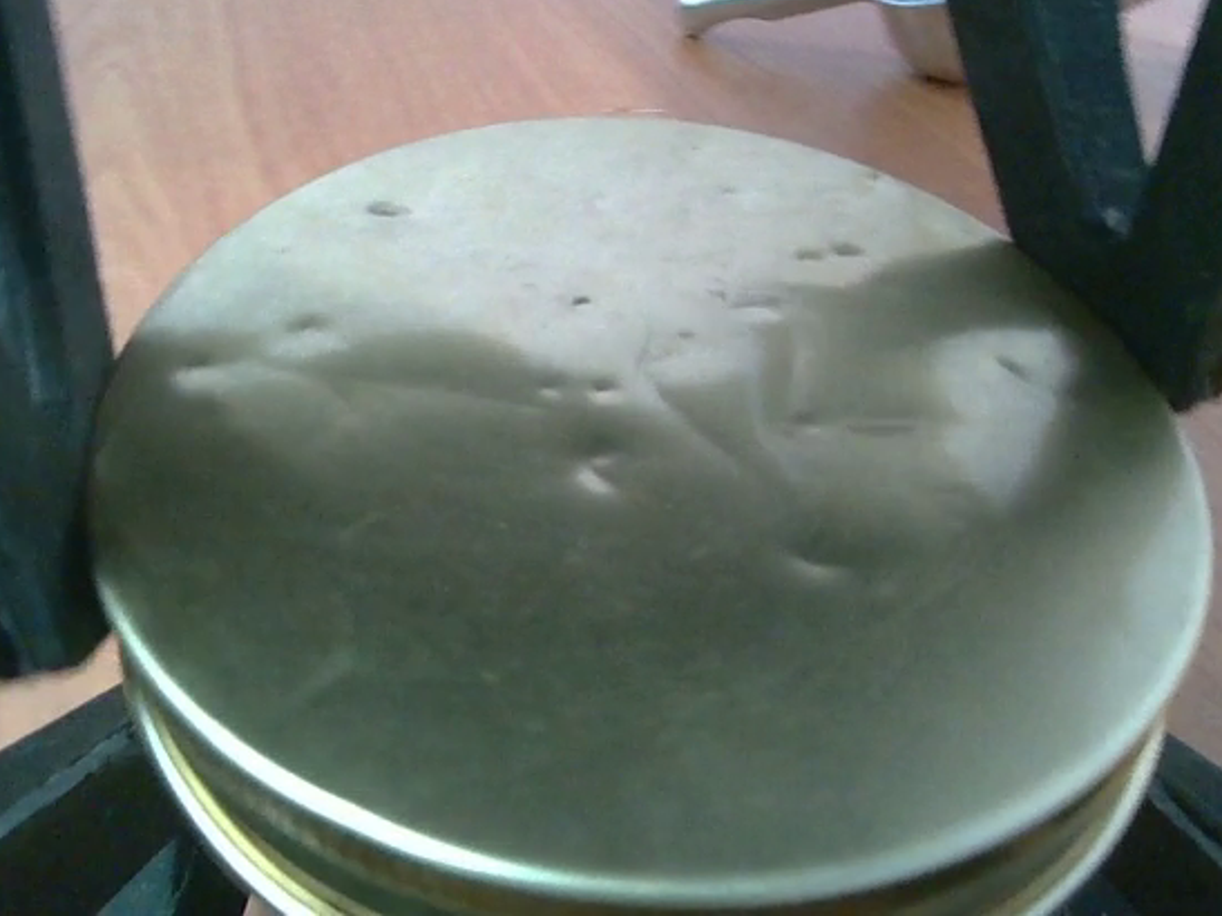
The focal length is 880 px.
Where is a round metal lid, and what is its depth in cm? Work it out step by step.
Position in the image: (631, 512)
Endpoints: (98, 460), (1207, 566)
Span in pixels = √((1207 - 98)² + (566 - 460)²) = 1114 px
Actual span ≈ 7.7 cm
Depth = focal length · actual span / span in pixels = 880 · 7.7 / 1114 = 6.1 cm
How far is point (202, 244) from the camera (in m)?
0.192
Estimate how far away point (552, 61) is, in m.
0.287
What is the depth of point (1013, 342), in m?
0.074
